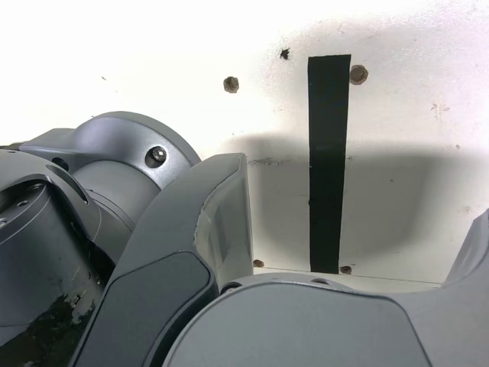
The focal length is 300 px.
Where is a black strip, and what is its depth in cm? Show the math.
Location: (328, 160)
Edge pixels: (309, 162), (344, 164)
Span in pixels = sqrt((344 - 309)^2 + (164 - 162)^2) = 35 px
Physical span: about 2.0 cm
Depth = focal length * physical span / span in pixels = 300 * 2.0 / 35 = 17.1 cm
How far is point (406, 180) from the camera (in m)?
0.168
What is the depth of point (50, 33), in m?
0.167
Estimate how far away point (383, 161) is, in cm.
16.5
